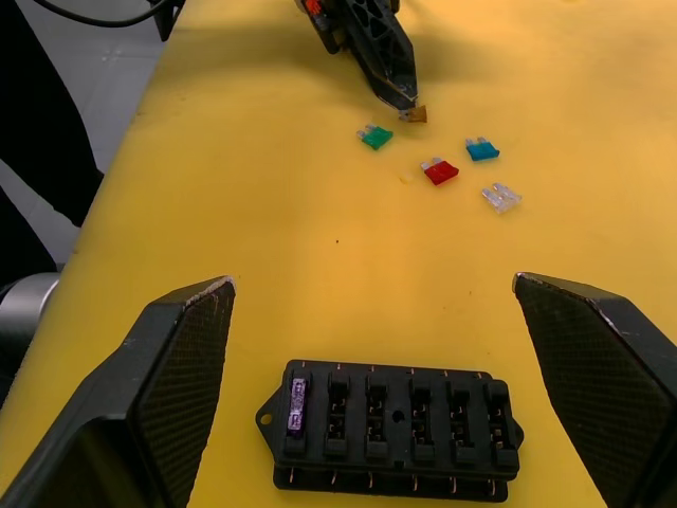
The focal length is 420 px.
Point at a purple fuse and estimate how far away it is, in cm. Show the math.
Pixel: (297, 403)
Edge pixels: (294, 435), (300, 378)
Size in the image = √((300 − 294)² + (435 − 378)²) = 57 px
Real size ≈ 2.0 cm
Depth = focal length × real size ÷ size in the image = 420 × 2.0 ÷ 57 = 14.7 cm
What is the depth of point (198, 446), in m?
0.077
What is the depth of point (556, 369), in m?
0.087
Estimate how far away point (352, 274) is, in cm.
21.6
